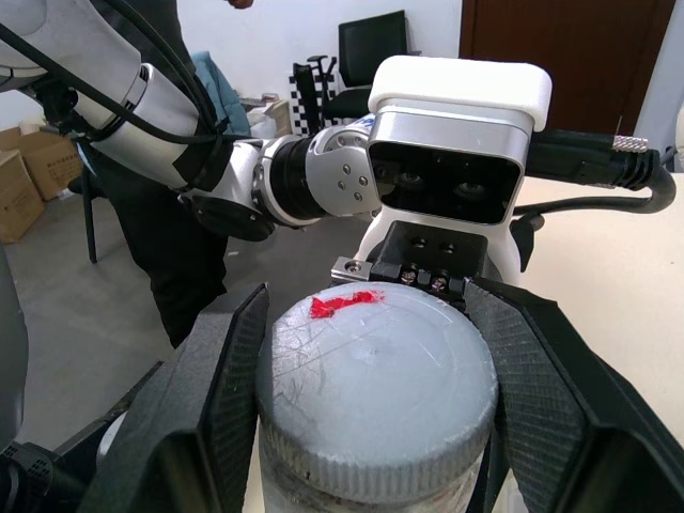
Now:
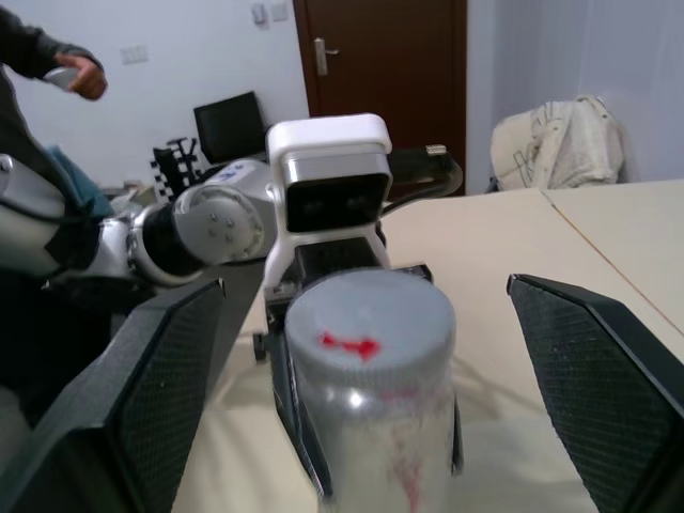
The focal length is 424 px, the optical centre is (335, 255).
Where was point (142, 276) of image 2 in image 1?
[263, 209]
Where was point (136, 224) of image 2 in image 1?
[266, 155]
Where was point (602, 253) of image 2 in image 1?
out of view
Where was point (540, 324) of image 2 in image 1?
on the gripper
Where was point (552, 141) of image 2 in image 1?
out of view
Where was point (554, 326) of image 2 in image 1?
on the gripper
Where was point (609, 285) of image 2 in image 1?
out of view
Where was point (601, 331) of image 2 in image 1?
on the gripper
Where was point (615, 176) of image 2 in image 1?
out of view
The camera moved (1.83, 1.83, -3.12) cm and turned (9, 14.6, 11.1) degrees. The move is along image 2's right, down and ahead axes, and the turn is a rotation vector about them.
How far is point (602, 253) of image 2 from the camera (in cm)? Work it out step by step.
Match in image 1: out of view, so can't triangulate
Depth by eye ≈ 48.2 cm
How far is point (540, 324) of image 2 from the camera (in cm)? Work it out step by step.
Match in image 1: it moves with the camera, so can't triangulate
Depth by eye ≈ 8.9 cm
